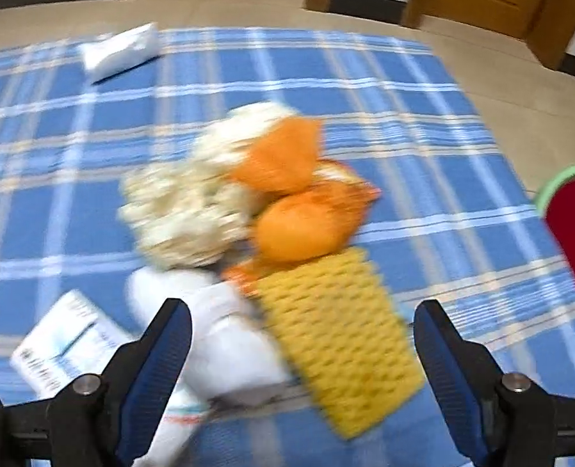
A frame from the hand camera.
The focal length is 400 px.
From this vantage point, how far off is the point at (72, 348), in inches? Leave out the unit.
6.1
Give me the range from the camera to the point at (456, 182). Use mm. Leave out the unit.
269
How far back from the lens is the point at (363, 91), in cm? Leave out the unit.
31.7
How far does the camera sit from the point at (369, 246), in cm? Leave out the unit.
22.9
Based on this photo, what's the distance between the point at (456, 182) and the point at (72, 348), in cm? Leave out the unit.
26.6
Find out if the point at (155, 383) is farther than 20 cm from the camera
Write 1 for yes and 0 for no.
0
